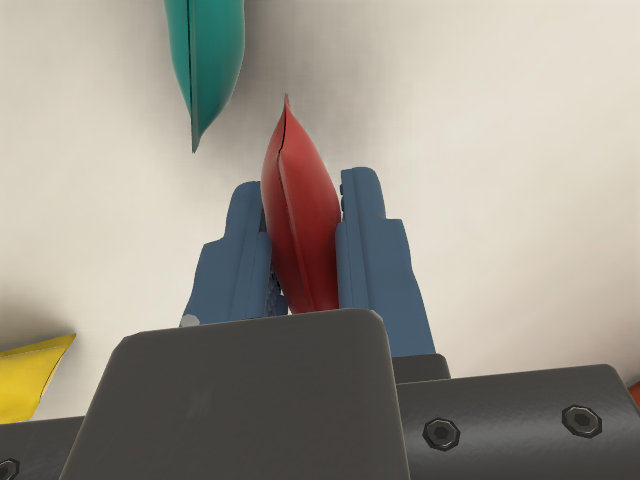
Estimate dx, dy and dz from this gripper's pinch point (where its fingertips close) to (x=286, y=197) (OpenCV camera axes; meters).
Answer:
(-0.004, 0.000, -0.053)

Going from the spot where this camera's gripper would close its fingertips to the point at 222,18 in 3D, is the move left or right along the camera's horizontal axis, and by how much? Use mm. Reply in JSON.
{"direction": "left", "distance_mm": 21}

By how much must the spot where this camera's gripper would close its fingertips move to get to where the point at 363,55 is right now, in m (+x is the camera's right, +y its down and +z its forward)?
(0.017, -0.050, 0.002)

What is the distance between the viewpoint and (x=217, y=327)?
0.057 metres

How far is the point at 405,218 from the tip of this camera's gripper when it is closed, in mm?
51

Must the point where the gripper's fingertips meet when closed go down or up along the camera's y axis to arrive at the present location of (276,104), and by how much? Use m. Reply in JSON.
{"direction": "up", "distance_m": 0.037}

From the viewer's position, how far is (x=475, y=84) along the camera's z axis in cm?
16.5

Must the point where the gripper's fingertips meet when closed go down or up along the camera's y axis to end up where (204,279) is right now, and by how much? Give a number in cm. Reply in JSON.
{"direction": "down", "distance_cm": 1.8}

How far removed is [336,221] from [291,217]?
2.1 centimetres

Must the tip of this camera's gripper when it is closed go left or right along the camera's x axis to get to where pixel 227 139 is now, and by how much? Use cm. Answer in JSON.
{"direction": "left", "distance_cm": 2.9}

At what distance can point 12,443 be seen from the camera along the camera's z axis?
0.245 feet

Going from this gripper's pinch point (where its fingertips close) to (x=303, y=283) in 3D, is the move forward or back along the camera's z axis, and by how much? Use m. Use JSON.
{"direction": "back", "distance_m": 0.040}

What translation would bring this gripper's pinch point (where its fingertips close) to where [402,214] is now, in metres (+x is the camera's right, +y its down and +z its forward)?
(0.035, -0.001, 0.036)

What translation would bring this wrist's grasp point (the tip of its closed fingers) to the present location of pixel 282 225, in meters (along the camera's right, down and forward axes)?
(-0.006, 0.005, -0.039)

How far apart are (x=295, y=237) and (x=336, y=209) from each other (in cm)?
1.9

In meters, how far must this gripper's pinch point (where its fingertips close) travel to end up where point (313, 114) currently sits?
0.036

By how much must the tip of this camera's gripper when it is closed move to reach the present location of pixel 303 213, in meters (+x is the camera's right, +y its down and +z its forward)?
(-0.001, 0.002, -0.042)

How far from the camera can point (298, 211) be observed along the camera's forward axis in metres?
0.115

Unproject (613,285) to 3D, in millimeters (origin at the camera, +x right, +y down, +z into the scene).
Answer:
(125, 19, 215)

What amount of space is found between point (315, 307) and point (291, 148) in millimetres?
42
